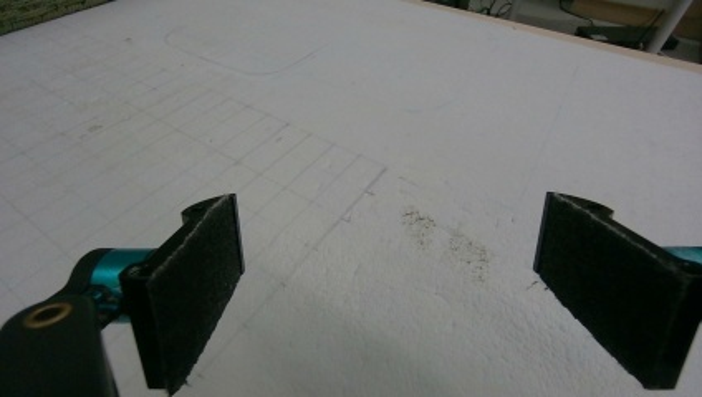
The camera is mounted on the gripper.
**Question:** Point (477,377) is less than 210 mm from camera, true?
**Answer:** yes

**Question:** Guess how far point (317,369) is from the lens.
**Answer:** ~139 mm

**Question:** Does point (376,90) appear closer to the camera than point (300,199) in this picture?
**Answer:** no

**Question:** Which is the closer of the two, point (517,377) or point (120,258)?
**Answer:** point (120,258)

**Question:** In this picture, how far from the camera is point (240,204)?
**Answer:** ~197 mm

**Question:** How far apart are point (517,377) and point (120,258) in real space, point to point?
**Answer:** ~141 mm

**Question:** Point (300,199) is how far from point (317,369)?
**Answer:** ~91 mm

